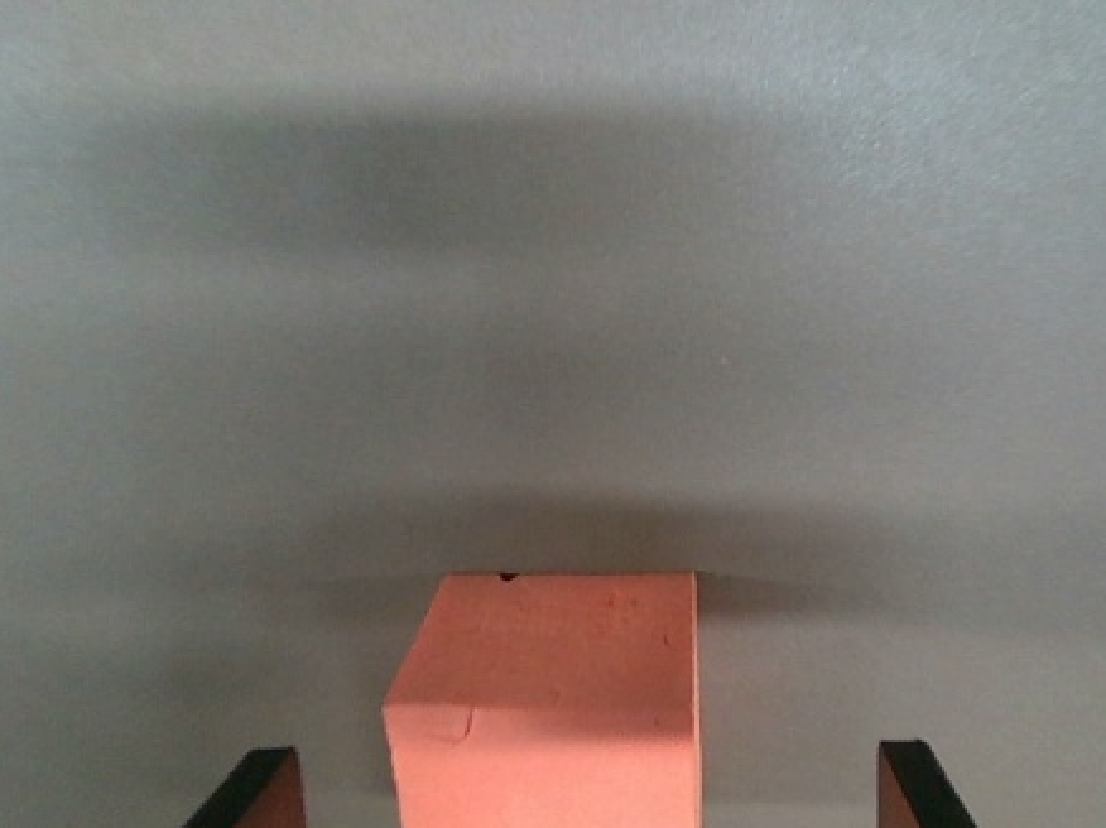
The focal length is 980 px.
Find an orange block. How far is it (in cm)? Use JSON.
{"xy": [541, 725], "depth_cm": 18.5}
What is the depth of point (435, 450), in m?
0.239
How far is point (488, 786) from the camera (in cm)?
18.7
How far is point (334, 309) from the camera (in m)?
0.230
